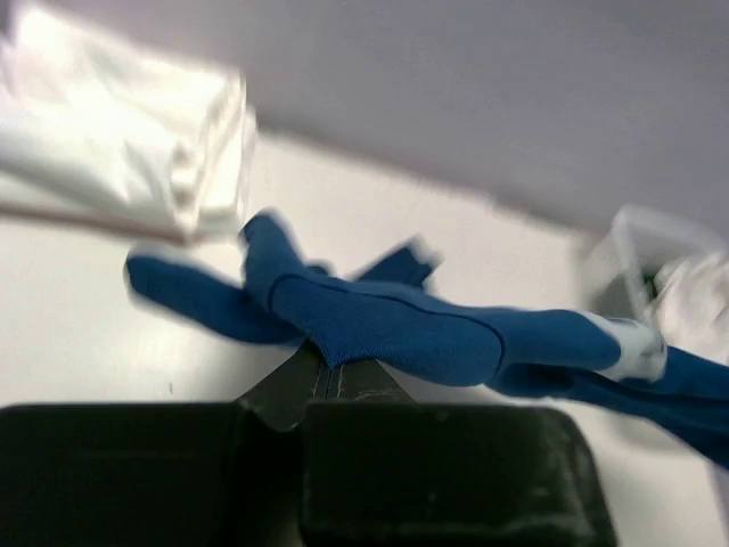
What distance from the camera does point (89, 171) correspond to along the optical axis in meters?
0.441

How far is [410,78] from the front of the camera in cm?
58.3

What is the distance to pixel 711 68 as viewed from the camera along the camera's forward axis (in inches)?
21.14

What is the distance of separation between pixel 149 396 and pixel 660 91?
716 millimetres

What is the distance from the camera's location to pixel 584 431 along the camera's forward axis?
2.153 feet

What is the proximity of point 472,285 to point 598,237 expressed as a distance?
333 millimetres

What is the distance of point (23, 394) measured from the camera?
16.66 inches

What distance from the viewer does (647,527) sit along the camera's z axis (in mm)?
628

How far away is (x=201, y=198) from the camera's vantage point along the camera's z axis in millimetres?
509

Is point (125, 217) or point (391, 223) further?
point (391, 223)

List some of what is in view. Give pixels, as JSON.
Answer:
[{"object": "navy t-shirt", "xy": [387, 329]}]

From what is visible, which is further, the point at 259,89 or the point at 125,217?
the point at 259,89

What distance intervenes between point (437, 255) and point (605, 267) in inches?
11.97

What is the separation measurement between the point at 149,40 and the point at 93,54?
0.095 meters

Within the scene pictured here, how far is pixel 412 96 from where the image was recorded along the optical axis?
1.996 feet

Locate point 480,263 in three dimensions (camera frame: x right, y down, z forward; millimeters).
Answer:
(198, -22, 713)

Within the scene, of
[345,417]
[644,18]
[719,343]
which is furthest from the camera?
[719,343]

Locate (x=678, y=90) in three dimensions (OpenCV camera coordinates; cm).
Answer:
(41.3, -24.0, 56.6)
